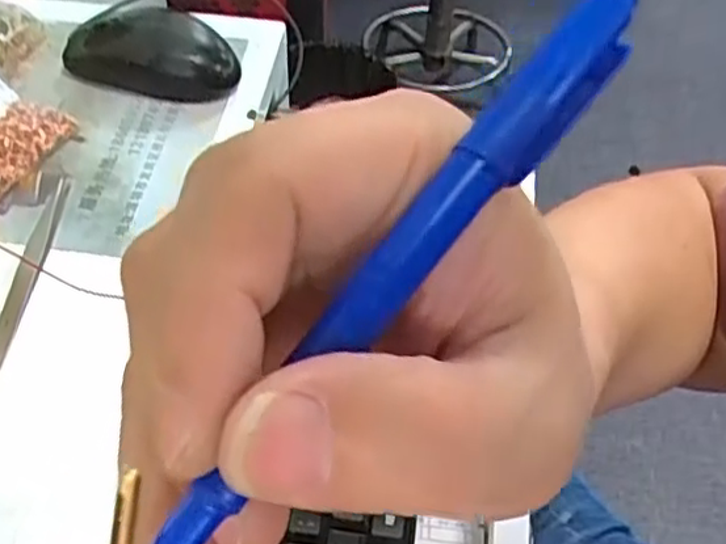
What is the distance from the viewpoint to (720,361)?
35.8cm

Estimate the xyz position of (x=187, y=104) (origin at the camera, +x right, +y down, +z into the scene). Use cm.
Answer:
(-10.6, -10.1, 47.1)

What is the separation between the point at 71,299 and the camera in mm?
363

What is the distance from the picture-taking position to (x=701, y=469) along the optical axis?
1119mm

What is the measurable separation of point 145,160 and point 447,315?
0.34m

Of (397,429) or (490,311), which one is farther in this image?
(490,311)

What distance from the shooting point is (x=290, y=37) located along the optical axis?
1.788 feet

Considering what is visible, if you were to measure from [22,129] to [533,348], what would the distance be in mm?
380

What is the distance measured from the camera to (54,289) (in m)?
0.36

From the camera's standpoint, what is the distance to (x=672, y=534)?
42.97 inches

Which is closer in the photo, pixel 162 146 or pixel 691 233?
pixel 691 233

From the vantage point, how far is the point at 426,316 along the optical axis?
0.470ft

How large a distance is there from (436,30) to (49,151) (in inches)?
46.85

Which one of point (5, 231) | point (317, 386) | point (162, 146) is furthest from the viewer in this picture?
point (162, 146)

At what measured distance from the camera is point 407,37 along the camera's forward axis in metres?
1.63

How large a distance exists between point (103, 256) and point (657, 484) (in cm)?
94.5

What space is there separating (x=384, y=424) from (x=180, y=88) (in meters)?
0.40

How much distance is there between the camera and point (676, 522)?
1100mm

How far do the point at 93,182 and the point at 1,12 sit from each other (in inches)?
6.16

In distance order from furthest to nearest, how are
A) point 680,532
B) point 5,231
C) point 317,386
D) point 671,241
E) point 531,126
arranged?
point 680,532 > point 5,231 > point 671,241 > point 531,126 > point 317,386

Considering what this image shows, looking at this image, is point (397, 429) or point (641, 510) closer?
point (397, 429)

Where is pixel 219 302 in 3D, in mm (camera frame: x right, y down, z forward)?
(-20, 4, 111)

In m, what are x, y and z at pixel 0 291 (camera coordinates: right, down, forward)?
(-0.175, 0.009, 0.369)
